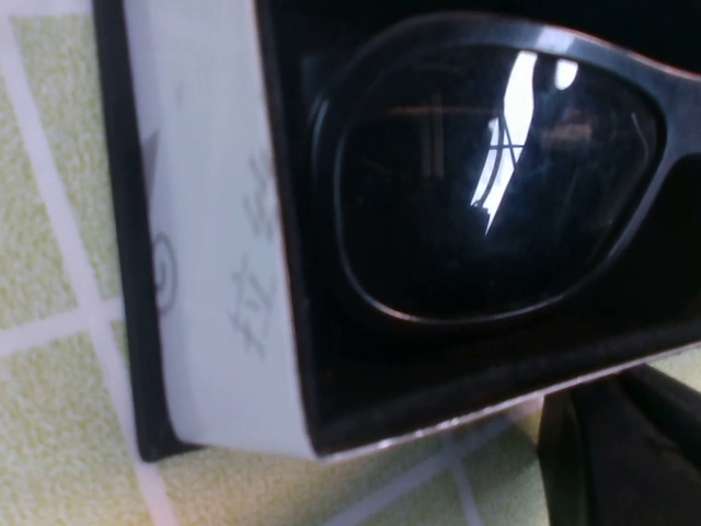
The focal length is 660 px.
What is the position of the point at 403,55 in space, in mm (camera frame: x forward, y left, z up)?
(79, -7, 26)

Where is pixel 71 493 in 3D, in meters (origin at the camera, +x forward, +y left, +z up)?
(0.090, 0.037, -0.030)

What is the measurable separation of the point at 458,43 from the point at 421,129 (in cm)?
1.1

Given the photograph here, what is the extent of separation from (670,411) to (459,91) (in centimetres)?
5.3

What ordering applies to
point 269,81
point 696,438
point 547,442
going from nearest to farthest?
point 269,81
point 696,438
point 547,442

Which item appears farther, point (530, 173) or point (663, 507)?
point (530, 173)

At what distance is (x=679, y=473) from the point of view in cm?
7.7

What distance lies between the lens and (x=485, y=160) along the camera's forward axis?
0.088 metres

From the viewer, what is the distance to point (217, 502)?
0.101 m

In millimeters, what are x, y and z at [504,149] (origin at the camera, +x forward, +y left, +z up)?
(88, -21, 16)

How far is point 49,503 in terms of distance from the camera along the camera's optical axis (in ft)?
0.290

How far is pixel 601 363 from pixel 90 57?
85 millimetres

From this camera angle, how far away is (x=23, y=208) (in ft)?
0.302

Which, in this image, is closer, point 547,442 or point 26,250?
point 26,250

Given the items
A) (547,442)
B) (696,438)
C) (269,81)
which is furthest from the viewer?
(547,442)

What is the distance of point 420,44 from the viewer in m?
0.079

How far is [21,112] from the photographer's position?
0.307 ft

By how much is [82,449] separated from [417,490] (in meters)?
0.058

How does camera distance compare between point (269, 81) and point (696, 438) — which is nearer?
point (269, 81)

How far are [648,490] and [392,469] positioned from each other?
51mm

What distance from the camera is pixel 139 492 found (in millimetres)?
95

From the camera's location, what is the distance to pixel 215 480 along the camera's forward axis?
0.101 metres

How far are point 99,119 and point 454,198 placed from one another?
5.4 centimetres
